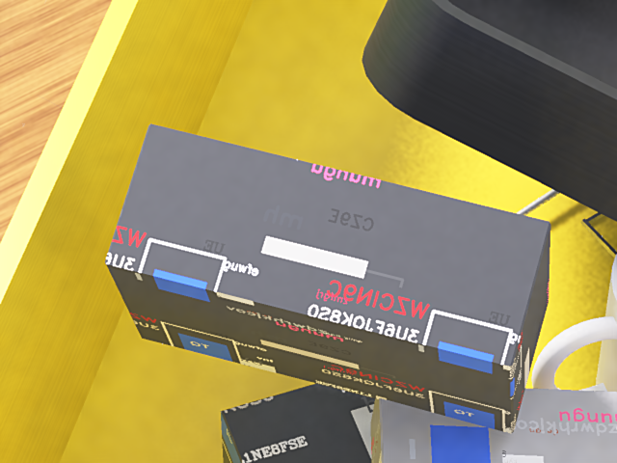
Give the depth of the spot at pixel <169, 124> relative to the camera. (Unit: m)
1.30 m
Report the depth value at the box near <333, 277>. (Unit: m)
1.06 m
Where along the depth axis is the spot at pixel <435, 132>, counting from the camera, in m?
1.36 m
how far the box near <333, 277> from the spot at pixel <191, 33>
(Unit: m)
0.27 m
I want to know how far the spot at pixel <191, 33> is from the camera. (Unit: m)
1.30 m
